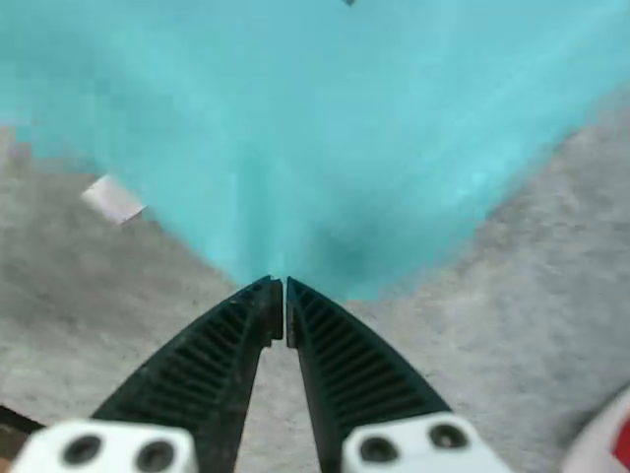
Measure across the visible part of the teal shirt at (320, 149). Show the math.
Physical size ≈ 16.1 cm
Edge pixels: (32, 149), (543, 149)
Size in pixels = 543 - 32 = 511 px
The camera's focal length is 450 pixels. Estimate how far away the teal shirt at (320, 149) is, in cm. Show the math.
Distance from the camera = focal length × physical size / size in pixels = 450 × 16.1 / 511 = 14.2 cm
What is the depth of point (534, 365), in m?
0.187
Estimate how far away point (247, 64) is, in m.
0.127
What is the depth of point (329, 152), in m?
0.140
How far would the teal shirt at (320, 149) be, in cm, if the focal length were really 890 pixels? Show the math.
Distance from the camera = focal length × physical size / size in pixels = 890 × 16.1 / 511 = 28.0 cm
